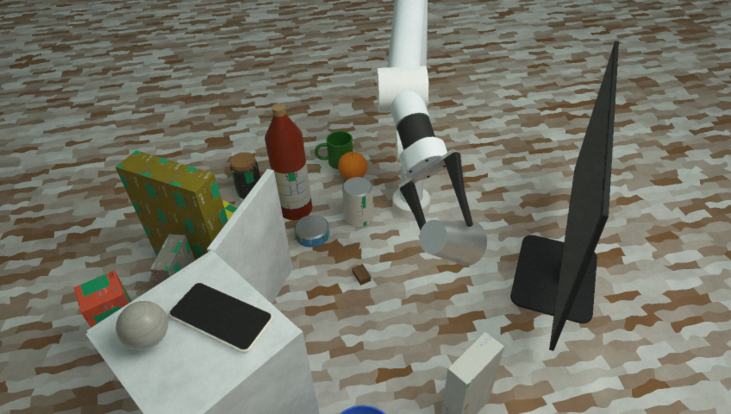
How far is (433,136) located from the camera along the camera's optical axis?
806mm

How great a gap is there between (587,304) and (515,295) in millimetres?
148

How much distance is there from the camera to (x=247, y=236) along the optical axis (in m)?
0.956

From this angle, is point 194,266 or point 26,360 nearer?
point 194,266

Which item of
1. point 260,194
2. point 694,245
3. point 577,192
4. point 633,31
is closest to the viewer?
point 260,194

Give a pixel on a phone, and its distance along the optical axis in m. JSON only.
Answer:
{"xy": [221, 317], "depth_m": 0.744}

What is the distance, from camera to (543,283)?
114.1 cm

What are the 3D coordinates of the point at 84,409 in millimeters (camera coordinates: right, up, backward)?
(-530, -382, -971)

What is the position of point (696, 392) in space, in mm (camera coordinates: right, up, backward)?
(618, -345, -958)

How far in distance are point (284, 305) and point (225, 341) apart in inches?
16.42

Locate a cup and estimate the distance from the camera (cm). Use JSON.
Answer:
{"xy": [453, 241], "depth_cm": 71.6}

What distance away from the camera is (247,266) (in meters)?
0.981

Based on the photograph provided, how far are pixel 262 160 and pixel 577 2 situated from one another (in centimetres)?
165.4

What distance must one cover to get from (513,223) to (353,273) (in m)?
0.428

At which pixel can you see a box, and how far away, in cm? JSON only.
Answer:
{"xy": [173, 200], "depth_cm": 102.0}

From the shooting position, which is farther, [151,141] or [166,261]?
[151,141]

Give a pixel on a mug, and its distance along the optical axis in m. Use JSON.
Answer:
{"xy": [335, 150], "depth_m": 1.428}

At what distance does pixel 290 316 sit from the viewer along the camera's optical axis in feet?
3.642

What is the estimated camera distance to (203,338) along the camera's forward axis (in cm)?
72.9

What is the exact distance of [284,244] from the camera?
113.1cm

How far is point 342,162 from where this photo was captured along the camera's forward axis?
1392 mm
